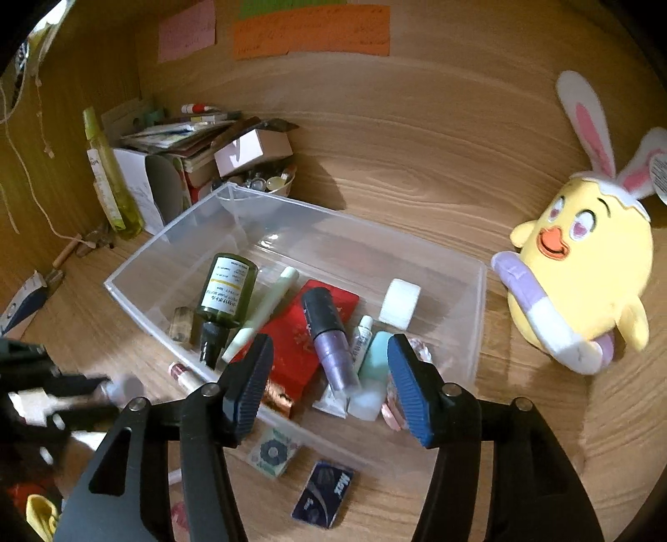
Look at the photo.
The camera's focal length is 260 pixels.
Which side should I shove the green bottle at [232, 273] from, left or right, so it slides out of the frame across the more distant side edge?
Left
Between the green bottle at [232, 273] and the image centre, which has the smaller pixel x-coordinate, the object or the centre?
The object
